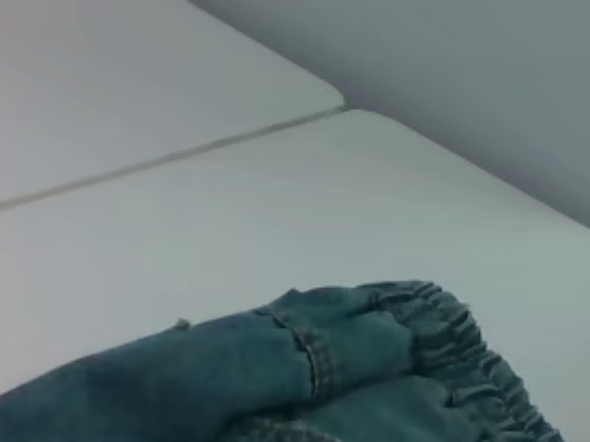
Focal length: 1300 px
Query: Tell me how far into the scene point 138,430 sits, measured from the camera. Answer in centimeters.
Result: 39.0 centimeters.
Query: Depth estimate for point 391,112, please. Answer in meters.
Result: 0.912 meters.
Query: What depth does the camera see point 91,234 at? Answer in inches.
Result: 23.5 inches.
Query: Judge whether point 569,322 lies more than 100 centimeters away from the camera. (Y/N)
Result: N.
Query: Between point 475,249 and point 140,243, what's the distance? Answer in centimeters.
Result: 21.5 centimeters.
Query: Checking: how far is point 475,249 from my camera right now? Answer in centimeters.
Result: 73.4 centimeters.
